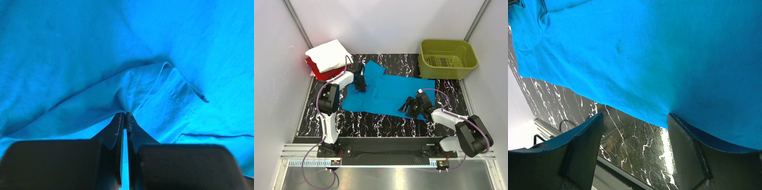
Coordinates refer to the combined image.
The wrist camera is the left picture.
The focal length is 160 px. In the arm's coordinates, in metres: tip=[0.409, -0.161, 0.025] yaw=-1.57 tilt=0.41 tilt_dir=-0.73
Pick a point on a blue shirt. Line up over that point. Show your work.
Blue shirt: at (151, 85)
Spot straight below the gripper: (122, 110)
Gap right in the picture ≈ 0.025 m
Gap up in the picture ≈ 0.029 m
Picture right, in the arm's axes = (cos(yaw), sin(yaw)) = (cos(-1.57), sin(-1.57)) = (0.001, -1.000)
Picture up, in the arm's axes = (-sin(yaw), cos(yaw)) = (1.000, 0.001)
Move = gap right · picture right + gap up · picture up = 0.025 · (0.001, -1.000) + 0.029 · (1.000, 0.001) = (0.029, -0.025) m
Goal = tip + move = (0.409, -0.161) + (0.029, -0.025) = (0.438, -0.186) m
Length of the move = √(0.029² + (-0.025)²) = 0.038 m
Lined up already (within 0.02 m)? 0.038 ≥ 0.02, so no
